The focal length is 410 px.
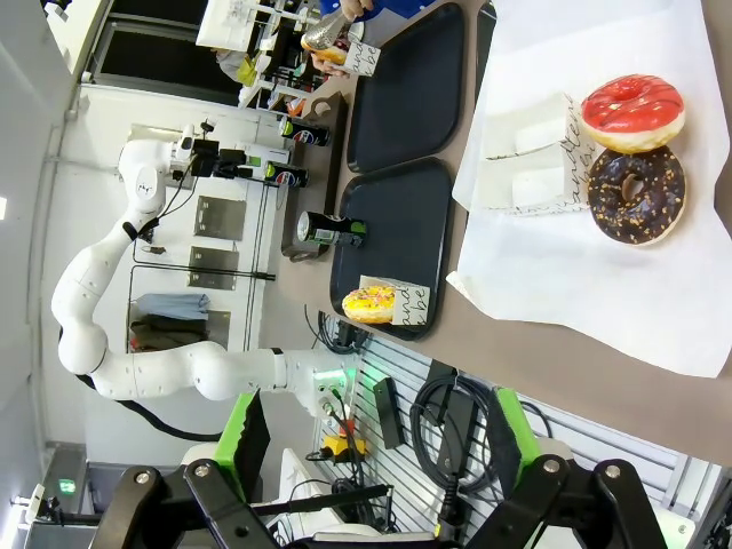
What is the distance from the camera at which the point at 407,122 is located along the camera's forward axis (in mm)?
644

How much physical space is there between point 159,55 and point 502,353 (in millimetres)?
5078

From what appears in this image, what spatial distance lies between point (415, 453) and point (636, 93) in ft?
2.355

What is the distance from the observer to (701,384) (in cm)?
23.8

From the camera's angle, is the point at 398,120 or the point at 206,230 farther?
the point at 206,230

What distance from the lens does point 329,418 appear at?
101.8 cm

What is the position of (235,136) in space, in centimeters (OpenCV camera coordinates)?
(-146.4, -162.2, 425.2)

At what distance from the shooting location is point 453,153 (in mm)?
540

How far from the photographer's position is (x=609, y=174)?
0.954 feet

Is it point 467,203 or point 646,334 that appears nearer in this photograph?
point 646,334

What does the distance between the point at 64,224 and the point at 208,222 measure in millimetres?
1657

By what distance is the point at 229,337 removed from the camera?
439.6 centimetres

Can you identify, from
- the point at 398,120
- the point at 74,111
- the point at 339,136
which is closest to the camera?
the point at 398,120

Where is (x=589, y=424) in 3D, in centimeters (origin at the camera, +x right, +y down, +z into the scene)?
(27.5, 17.5, 43.9)

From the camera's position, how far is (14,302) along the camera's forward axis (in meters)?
2.842

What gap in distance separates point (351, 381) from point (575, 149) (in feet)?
2.716

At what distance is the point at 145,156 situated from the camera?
822 millimetres

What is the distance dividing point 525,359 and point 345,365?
693 mm

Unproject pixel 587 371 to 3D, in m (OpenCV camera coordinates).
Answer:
(0.202, 0.081, 0.337)

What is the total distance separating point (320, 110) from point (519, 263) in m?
0.782

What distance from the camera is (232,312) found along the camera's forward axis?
4.392 metres

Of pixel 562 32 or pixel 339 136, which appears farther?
pixel 339 136

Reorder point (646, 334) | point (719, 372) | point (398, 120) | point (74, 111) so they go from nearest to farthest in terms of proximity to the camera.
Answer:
point (719, 372), point (646, 334), point (398, 120), point (74, 111)
